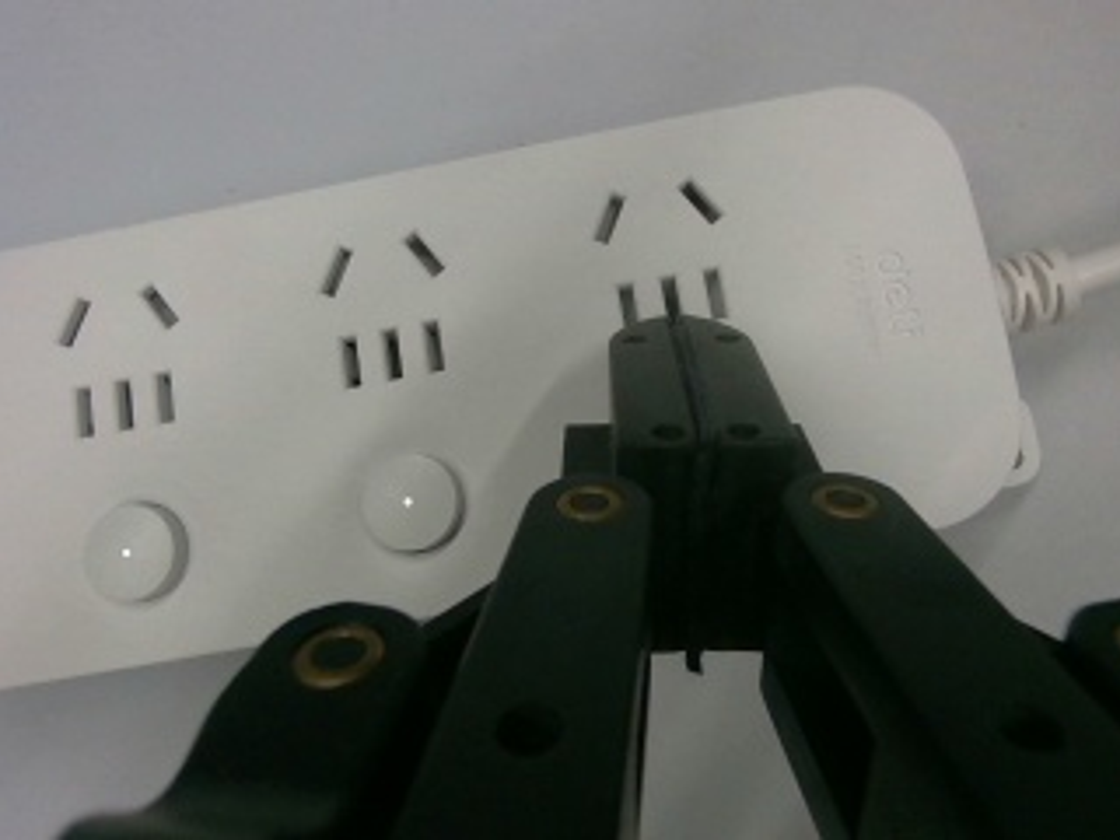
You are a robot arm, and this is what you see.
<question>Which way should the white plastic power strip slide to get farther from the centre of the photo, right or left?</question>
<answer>Left.</answer>
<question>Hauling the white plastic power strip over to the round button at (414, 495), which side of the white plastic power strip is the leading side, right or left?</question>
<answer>Right.</answer>
